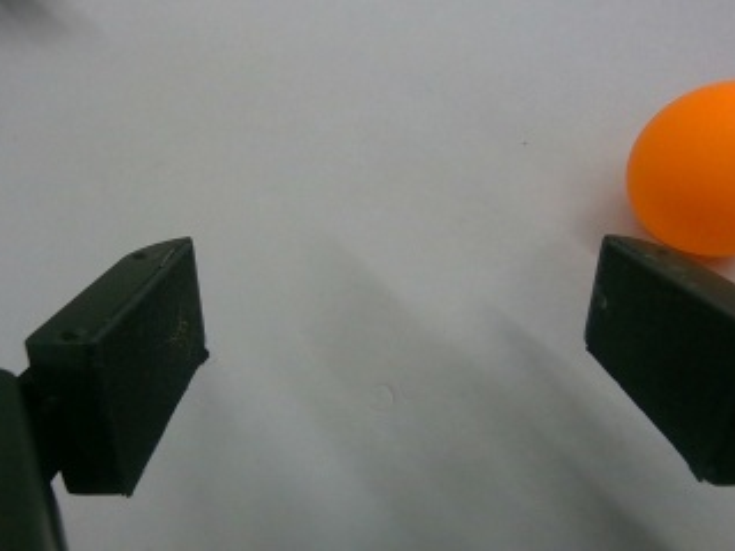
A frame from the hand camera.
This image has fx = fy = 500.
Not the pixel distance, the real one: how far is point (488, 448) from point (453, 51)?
About 5.5 inches.
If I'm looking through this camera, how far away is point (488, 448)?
About 4.5 inches.
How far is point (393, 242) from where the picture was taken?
About 5.8 inches.
